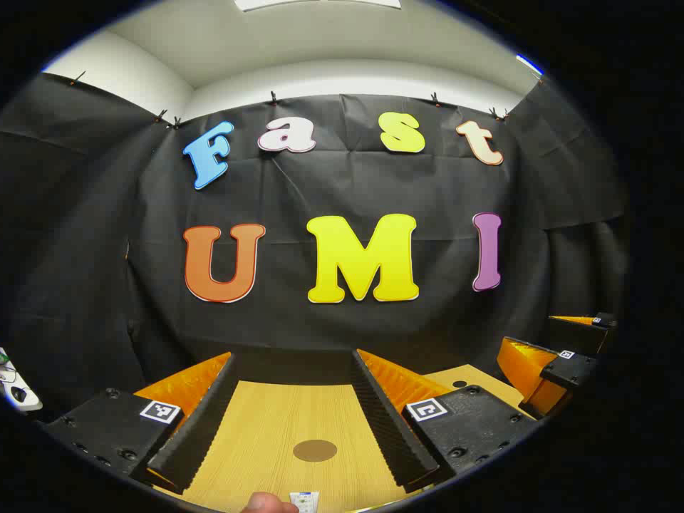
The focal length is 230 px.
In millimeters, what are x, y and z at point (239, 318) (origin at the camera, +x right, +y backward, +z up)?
(-301, -602, -216)

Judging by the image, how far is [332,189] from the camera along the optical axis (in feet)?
2.437

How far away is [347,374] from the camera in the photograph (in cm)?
61.2

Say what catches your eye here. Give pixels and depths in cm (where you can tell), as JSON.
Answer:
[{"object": "wooden desktop", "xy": [271, 442]}, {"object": "ceiling light panel", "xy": [317, 4]}, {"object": "black cloth wall", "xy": [342, 192], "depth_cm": 74.1}]

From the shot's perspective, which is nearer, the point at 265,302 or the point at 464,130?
the point at 265,302

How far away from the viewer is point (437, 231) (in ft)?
2.365

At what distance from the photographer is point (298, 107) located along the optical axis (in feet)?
2.682

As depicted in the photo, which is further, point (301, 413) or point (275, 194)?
point (275, 194)

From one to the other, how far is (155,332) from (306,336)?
0.509 metres

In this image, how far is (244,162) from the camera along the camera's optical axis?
2.455ft

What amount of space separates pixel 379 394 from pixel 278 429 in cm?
45.5

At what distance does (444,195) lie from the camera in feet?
2.455

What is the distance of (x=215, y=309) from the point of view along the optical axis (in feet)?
1.946

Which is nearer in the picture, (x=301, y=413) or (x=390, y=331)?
(x=301, y=413)

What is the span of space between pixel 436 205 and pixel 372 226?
26.2 cm

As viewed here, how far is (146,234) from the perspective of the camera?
558 mm

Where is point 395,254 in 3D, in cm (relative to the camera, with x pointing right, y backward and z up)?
(17.2, -70.3, 0.9)

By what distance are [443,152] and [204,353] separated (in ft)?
4.030
